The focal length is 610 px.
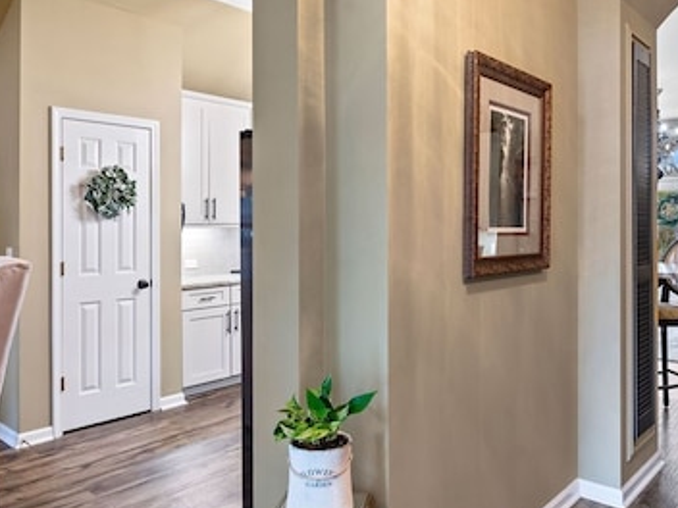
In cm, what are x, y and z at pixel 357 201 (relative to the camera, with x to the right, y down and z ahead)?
(6, -16, 185)

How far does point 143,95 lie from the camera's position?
4409mm

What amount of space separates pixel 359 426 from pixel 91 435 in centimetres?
276

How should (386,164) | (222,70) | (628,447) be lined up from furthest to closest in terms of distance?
(222,70)
(628,447)
(386,164)

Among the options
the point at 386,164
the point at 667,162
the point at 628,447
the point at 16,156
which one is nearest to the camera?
the point at 386,164

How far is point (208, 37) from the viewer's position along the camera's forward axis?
4845mm

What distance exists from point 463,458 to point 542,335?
0.73 metres

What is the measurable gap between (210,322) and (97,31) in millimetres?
2329

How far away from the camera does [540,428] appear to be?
2566 mm

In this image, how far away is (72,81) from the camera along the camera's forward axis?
4.03 metres

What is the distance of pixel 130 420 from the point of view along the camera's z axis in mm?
4301

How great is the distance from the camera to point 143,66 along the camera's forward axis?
14.4ft

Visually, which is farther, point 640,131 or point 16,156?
point 16,156

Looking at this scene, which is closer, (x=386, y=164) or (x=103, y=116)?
(x=386, y=164)

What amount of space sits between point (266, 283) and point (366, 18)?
865 mm

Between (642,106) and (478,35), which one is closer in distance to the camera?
(478,35)

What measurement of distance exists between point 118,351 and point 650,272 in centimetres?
340

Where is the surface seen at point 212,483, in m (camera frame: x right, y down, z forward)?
(-0.64, 1.18, 3.22)

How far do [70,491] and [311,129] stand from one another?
2405 mm

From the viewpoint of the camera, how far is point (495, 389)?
2.26 m

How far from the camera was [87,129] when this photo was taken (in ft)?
13.5

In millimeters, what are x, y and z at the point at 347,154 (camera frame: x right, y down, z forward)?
(30, -306, 1871)

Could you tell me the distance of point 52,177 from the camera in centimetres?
397
